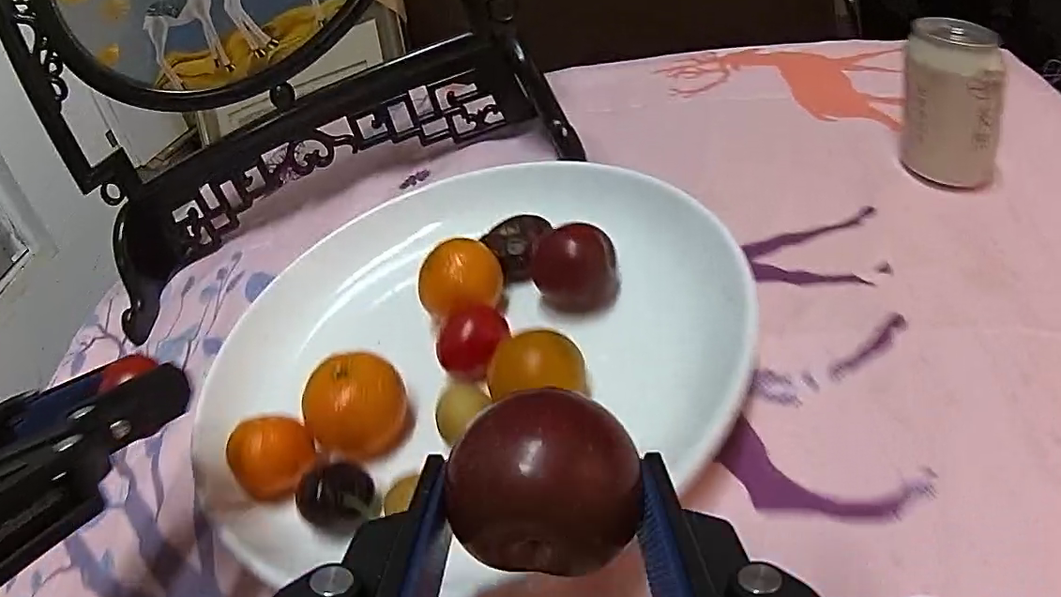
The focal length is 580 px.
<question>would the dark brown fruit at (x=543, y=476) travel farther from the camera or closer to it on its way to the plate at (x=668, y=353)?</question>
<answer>farther</answer>
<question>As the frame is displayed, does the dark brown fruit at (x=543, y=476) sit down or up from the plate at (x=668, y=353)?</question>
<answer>down</answer>
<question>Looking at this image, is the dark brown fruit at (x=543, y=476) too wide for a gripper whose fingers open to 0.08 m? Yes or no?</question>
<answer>no</answer>
